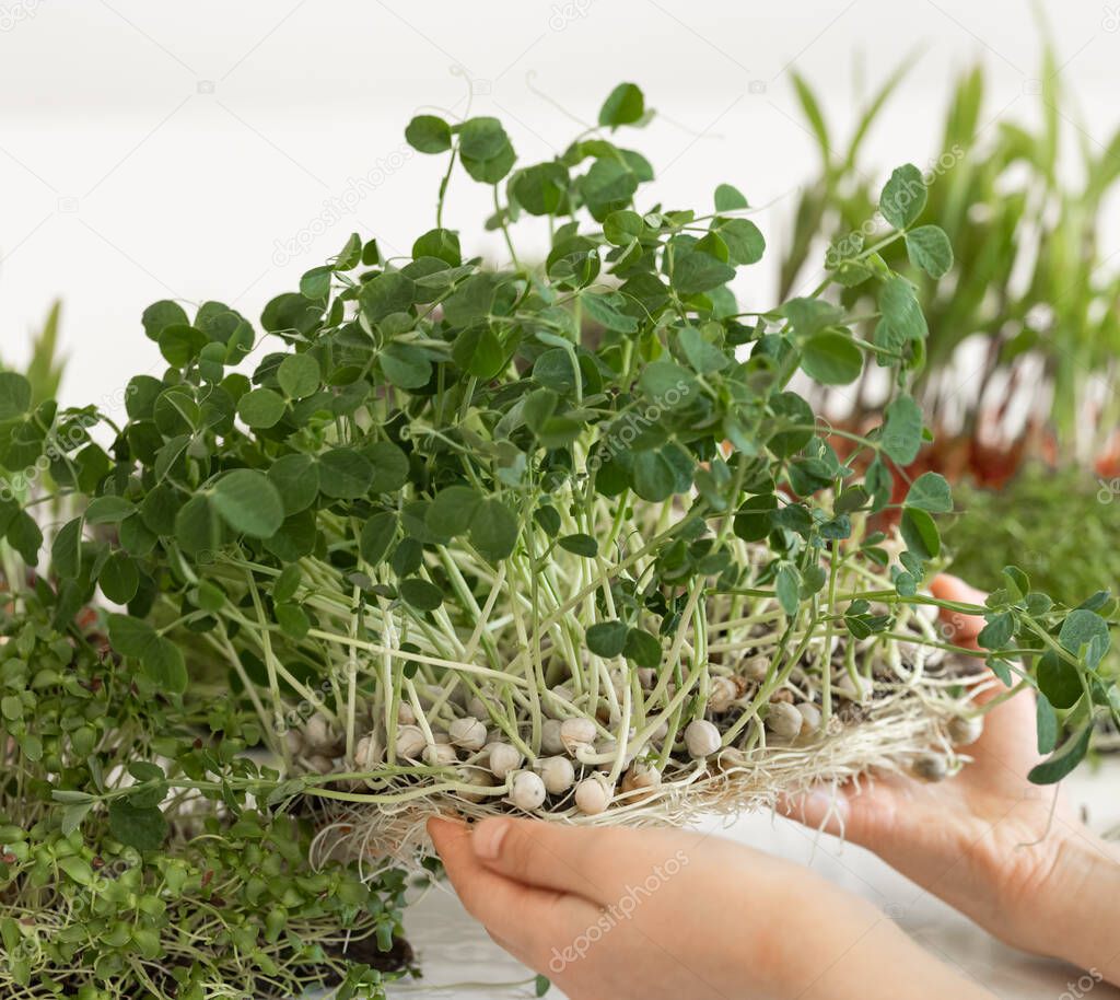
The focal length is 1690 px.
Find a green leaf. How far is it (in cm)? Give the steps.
Pixel: (902, 430)
Endpoints: (900, 465), (903, 394)
Size in the image = √((903 - 900)² + (465 - 394)²) = 71 px
True size ≈ 1.8 cm
Depth = focal length · true size / size in the image = 1690 · 1.8 / 71 = 42.8 cm
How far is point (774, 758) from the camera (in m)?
0.500
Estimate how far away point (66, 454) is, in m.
0.493
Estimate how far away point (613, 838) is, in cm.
45.3
